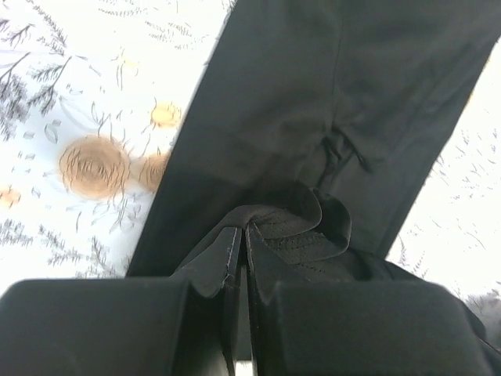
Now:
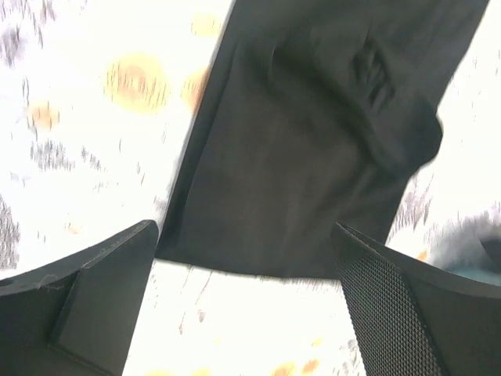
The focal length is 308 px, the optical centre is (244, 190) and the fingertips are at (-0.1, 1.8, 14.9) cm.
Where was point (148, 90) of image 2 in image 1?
[107, 173]
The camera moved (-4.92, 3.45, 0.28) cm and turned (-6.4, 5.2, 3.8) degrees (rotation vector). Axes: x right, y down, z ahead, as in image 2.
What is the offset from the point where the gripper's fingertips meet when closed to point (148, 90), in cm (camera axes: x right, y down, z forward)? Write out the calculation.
Match in image 1: (107, 173)
Lens distortion: small
With the camera's turn undone = (107, 173) rotated by (6.4, -5.2, -3.8) degrees = (68, 147)
Shift in x = 68 - 148 = -80 px
Pixels from centre = 68 - 244 = -176 px
Depth = (focal length * move right - pixels from centre * move ahead) / shift = (308 * (-4.92) - (-176) * 0.28) / (-80) = (-1515.36 - (-49.28)) / (-80) = -1466.08 / (-80) = 18.3 cm
Right of the camera = (x - centre x) * depth / focal length = (148 - 244) * 18.3 / 308 = -5.7 cm
Down from the camera = (y - centre y) * depth / focal length = (90 - 190) * 18.3 / 308 = -5.9 cm
Offset = (right, down, depth) - fingertips = (-5.7, -5.9, 18.3) - (-0.1, 1.8, 14.9) = (-5.6, -7.7, 3.4) cm
Is that point where the fingertips would close? no
